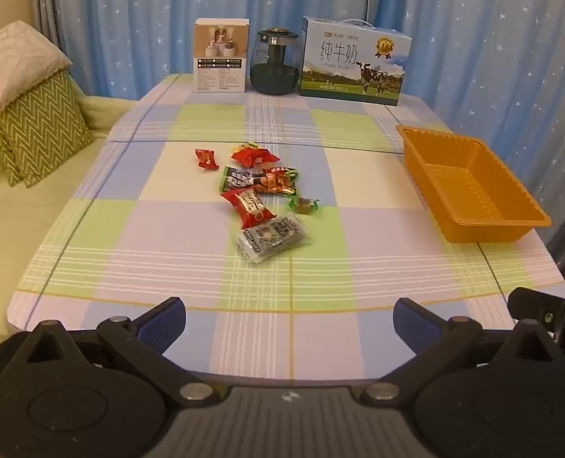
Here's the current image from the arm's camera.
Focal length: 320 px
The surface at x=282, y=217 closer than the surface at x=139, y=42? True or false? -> true
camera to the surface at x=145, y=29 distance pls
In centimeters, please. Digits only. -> 102.0
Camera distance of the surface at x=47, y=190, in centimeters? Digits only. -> 92.7
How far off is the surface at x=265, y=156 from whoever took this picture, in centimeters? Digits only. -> 51.4
